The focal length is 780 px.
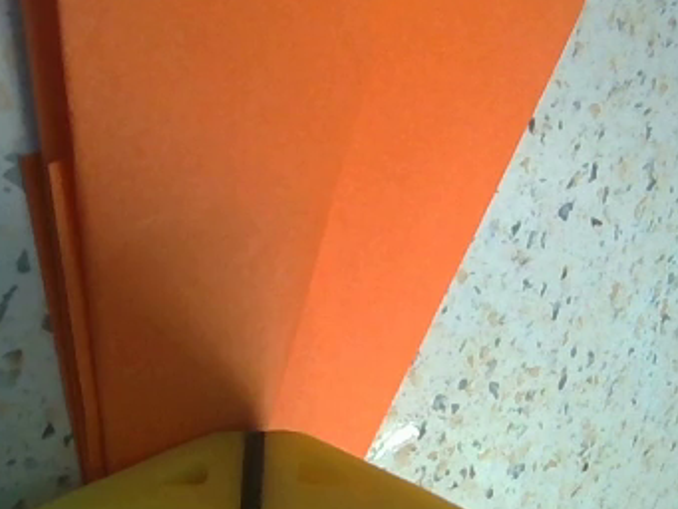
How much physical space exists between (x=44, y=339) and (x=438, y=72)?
0.204ft

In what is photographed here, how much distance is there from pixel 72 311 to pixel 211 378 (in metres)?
0.020

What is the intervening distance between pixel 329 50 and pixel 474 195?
39mm

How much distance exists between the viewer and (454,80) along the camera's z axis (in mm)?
108

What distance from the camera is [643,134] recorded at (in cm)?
15.2

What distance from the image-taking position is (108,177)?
0.072 metres

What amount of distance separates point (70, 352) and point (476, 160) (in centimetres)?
6.7

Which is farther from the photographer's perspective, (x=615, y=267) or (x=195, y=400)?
(x=615, y=267)

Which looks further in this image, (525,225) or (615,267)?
(615,267)

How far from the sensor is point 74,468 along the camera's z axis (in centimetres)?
7.9

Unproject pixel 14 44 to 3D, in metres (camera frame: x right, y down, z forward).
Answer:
(-0.028, -0.018, 0.063)

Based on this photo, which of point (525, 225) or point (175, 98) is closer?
point (175, 98)

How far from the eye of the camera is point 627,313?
16.7cm

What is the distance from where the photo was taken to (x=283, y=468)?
0.268ft

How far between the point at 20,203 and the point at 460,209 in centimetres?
6.7

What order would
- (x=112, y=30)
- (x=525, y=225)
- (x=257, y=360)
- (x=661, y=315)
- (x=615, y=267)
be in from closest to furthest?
(x=112, y=30) < (x=257, y=360) < (x=525, y=225) < (x=615, y=267) < (x=661, y=315)

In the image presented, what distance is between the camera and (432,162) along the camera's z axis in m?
0.109

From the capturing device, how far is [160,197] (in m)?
0.077

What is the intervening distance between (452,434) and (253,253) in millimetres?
59

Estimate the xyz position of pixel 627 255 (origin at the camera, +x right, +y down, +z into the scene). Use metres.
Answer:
(0.056, 0.000, 0.160)

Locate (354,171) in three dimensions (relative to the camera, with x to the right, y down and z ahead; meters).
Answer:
(0.002, -0.010, 0.098)

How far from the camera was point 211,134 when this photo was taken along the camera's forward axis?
0.261 ft

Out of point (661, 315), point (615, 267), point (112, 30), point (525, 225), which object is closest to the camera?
point (112, 30)
